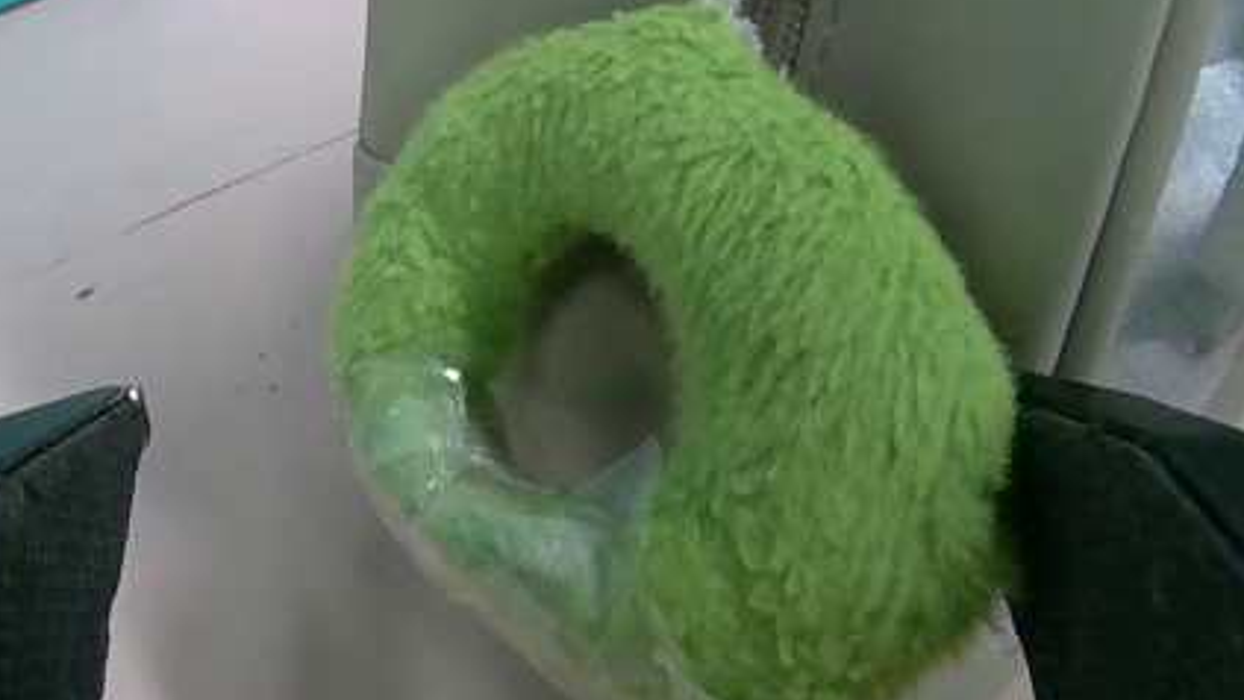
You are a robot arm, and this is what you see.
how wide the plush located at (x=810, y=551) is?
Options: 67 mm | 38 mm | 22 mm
67 mm
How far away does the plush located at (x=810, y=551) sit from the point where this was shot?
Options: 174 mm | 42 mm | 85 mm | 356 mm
85 mm
